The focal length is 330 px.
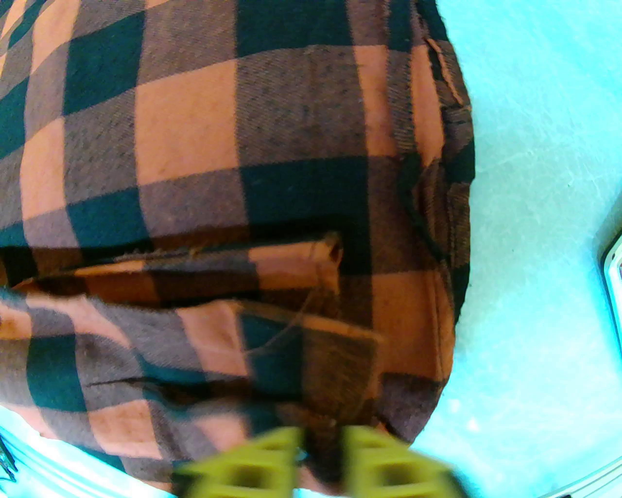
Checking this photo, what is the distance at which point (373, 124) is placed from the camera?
0.301 feet

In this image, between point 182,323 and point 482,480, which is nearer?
point 182,323

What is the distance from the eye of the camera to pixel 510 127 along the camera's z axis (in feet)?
0.311

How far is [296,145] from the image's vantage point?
0.310 ft

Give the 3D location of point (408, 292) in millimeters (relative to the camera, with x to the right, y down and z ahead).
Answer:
(33, 9, 104)

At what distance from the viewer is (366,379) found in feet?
0.308

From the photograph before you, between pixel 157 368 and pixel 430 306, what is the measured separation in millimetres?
102

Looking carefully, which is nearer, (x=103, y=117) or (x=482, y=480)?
(x=103, y=117)

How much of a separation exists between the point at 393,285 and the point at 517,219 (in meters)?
0.056

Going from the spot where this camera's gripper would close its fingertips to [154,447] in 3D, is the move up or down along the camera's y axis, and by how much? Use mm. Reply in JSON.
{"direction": "down", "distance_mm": 30}

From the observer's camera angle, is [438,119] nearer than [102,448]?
Yes

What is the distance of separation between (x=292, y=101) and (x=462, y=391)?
12.5cm

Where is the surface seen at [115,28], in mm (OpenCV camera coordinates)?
(-77, -94, 83)

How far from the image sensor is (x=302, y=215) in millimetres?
100

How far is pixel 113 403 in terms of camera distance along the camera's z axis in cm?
11.2

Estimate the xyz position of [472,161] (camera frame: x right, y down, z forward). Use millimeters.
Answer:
(53, -33, 93)

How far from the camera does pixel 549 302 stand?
10.7cm

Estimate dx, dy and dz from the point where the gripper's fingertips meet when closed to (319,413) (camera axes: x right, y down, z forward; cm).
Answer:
(0.1, -0.1, 0.7)

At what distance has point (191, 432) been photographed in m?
0.108

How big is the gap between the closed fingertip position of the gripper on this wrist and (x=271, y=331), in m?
0.032

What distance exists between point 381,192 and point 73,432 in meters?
0.179

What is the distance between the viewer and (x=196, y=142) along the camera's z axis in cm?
9.4

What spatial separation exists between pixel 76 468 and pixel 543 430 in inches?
11.98

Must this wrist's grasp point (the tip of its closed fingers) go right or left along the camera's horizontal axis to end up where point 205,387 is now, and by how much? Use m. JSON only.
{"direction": "left", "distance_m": 0.040}

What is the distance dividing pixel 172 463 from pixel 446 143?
162mm
